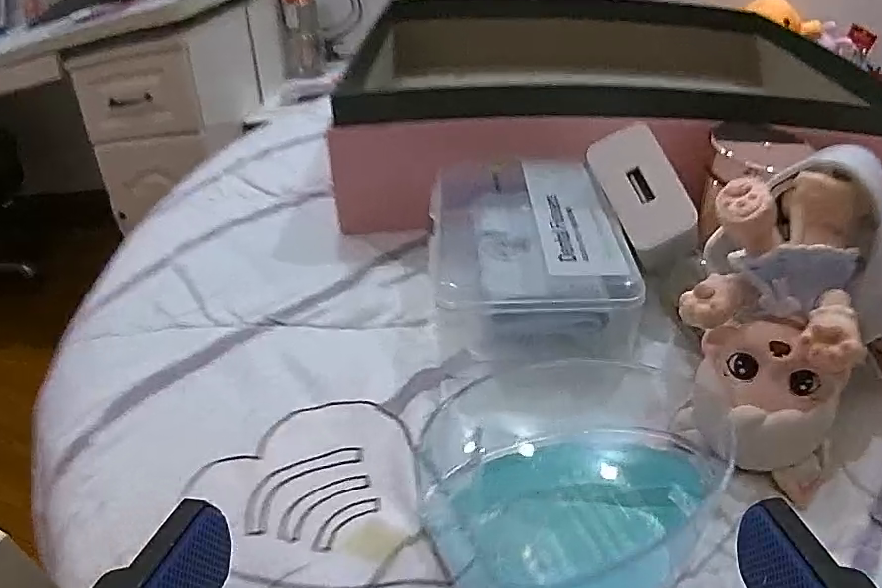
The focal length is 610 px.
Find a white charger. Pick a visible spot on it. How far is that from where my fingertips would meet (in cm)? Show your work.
Where the fingertips would meet: at (476, 487), depth ≈ 13.1 cm
White charger: at (628, 164), depth ≈ 19.1 cm
Forward = object depth − fingertip depth = 19.1 − 13.1 = 6.0 cm
Right of the fingertips ≈ 4.9 cm
Down from the fingertips ≈ -8.8 cm
Distance = √(forward² + right² + down²) = √(6.0² + 4.9² + (-8.8)²) = 11.7 cm
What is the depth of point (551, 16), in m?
0.401
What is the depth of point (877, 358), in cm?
17.5
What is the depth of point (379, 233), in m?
0.242
